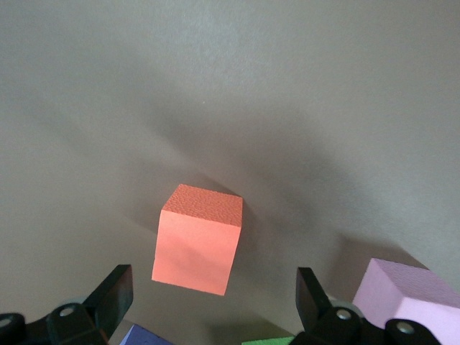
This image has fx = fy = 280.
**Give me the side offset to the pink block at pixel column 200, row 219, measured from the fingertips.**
Approximately 14 millimeters to the left.

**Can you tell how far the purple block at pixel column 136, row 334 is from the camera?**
Close to 301 millimeters.

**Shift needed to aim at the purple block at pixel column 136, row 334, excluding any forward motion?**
94 millimeters to the left and 123 millimeters down in the end effector's frame.

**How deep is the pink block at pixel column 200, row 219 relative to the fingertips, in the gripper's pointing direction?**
That'd be 45 millimeters.

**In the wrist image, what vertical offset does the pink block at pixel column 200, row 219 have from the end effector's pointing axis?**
Offset is 26 millimeters up.

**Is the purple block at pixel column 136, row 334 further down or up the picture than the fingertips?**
In the picture, the purple block at pixel column 136, row 334 appears further down.

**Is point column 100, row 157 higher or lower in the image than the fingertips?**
In the image, point column 100, row 157 appears higher than the fingertips.

